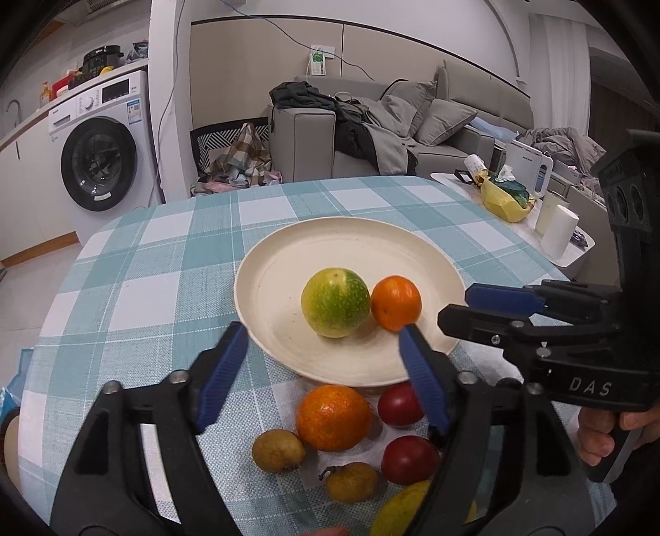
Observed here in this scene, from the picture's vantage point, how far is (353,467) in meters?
0.10

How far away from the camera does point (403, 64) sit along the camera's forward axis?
1.51 meters

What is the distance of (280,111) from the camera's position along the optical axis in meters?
1.05

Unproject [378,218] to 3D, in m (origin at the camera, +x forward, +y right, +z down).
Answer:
(0.344, 0.078, -0.055)

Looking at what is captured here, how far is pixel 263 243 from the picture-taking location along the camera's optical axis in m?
0.24

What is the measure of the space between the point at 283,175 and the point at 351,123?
45.7 centimetres

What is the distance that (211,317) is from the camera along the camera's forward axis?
0.20 metres

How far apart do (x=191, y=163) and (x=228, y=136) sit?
0.31 metres

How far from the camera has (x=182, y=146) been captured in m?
1.06

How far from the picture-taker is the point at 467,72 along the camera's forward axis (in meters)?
1.59

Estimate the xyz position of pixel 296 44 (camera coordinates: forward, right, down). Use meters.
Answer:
(1.235, -0.174, -1.428)

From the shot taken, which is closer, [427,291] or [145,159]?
[427,291]

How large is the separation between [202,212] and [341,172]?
2.854 feet

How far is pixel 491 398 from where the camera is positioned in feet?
0.18

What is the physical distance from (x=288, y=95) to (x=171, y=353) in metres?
1.14

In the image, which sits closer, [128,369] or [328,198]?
[128,369]

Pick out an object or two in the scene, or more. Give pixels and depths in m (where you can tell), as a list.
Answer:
- yellow fruit [398,511]
- cream plate [289,256]: 0.256 m
- worktop [124,264]: 0.244 m
- green-yellow round fruit [335,303]: 0.156 m

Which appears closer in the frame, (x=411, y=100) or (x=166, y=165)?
(x=166, y=165)
